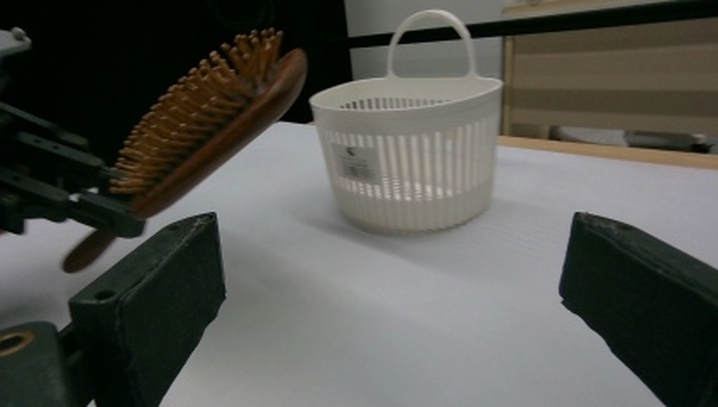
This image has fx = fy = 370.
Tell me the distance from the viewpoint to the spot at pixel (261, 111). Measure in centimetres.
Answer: I'd say 17.6 cm.
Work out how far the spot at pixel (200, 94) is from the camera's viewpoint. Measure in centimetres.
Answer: The depth is 19.2 cm.
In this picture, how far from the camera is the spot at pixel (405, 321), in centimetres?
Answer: 21.0 cm or so.
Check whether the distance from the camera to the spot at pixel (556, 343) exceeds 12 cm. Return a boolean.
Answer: true
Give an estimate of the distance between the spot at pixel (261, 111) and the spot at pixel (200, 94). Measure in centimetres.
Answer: Close to 4.2 cm.
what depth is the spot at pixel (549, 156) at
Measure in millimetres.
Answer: Approximately 390 mm.
